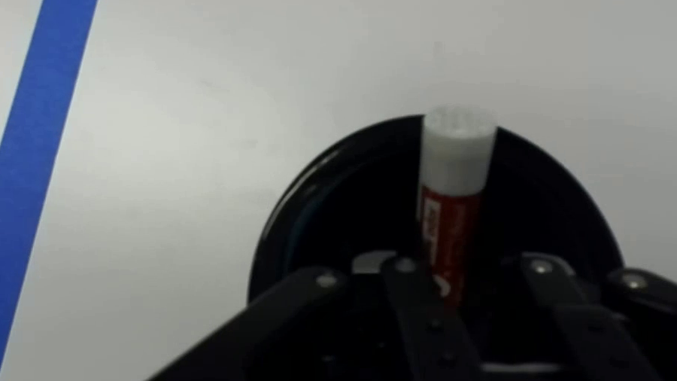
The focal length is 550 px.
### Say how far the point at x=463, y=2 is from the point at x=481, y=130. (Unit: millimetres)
159 mm

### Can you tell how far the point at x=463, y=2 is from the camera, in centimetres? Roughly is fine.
About 27 cm from the camera.

